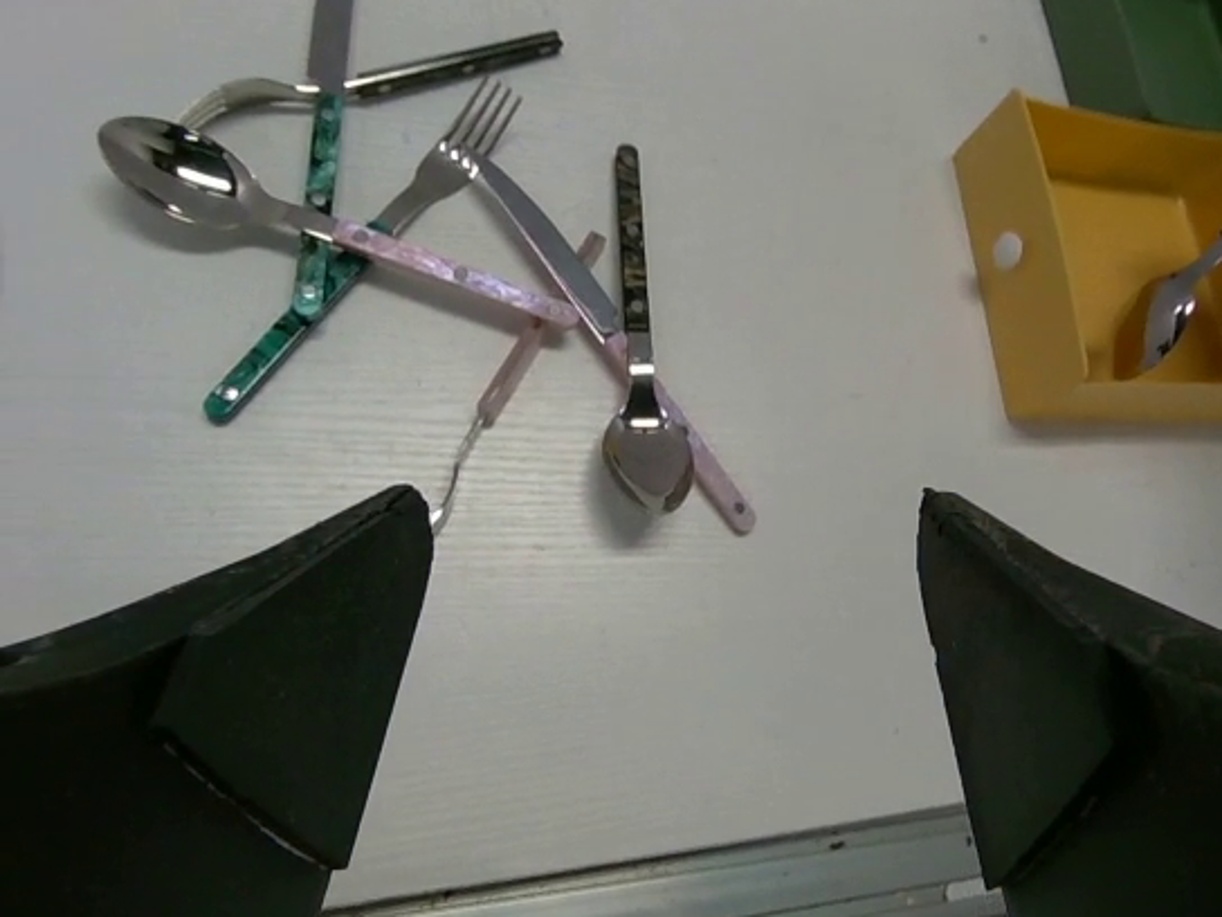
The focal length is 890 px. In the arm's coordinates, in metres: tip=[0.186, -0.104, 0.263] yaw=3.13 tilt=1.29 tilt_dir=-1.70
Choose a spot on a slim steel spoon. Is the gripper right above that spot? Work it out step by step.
Slim steel spoon: pixel (171, 165)
Spot straight below the gripper: (477, 663)
Offset right in the image ≈ -0.147 m
Offset up in the image ≈ 0.187 m
Image right, in the arm's axes = (cos(yaw), sin(yaw)) = (cos(3.13), sin(3.13)) = (-1.000, 0.012)
Image up, in the arm's axes = (-sin(yaw), cos(yaw)) = (-0.012, -1.000)
Move = offset right × image right + offset up × image up = -0.147 × (-1.000, 0.012) + 0.187 × (-0.012, -1.000) = (0.145, -0.189) m
Target = tip + move = (0.186, -0.104) + (0.145, -0.189) = (0.331, -0.293) m
Length of the move = √(0.145² + (-0.189)²) = 0.238 m
Lined up (within 0.02 m)? 0.238 ≥ 0.02, so no
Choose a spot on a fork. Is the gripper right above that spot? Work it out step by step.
Fork: pixel (486, 115)
Spot straight below the gripper: (477, 663)
Offset right in the image ≈ -0.023 m
Offset up in the image ≈ 0.277 m
Image right, in the arm's axes = (cos(yaw), sin(yaw)) = (cos(3.13), sin(3.13)) = (-1.000, 0.012)
Image up, in the arm's axes = (-sin(yaw), cos(yaw)) = (-0.012, -1.000)
Move = offset right × image right + offset up × image up = -0.023 × (-1.000, 0.012) + 0.277 × (-0.012, -1.000) = (0.020, -0.277) m
Target = tip + move = (0.186, -0.104) + (0.020, -0.277) = (0.206, -0.381) m
Length of the move = √(0.020² + (-0.277)²) = 0.278 m
Lined up (within 0.02 m)? 0.278 ≥ 0.02, so no
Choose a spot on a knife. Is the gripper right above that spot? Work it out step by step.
Knife: pixel (326, 70)
Spot straight below the gripper: (477, 663)
Offset right in the image ≈ -0.102 m
Offset up in the image ≈ 0.276 m
Image right, in the arm's axes = (cos(yaw), sin(yaw)) = (cos(3.13), sin(3.13)) = (-1.000, 0.012)
Image up, in the arm's axes = (-sin(yaw), cos(yaw)) = (-0.012, -1.000)
Move = offset right × image right + offset up × image up = -0.102 × (-1.000, 0.012) + 0.276 × (-0.012, -1.000) = (0.099, -0.277) m
Target = tip + move = (0.186, -0.104) + (0.099, -0.277) = (0.285, -0.381) m
Length of the move = √(0.099² + (-0.277)²) = 0.294 m
Lined up (within 0.02 m)? 0.294 ≥ 0.02, so no
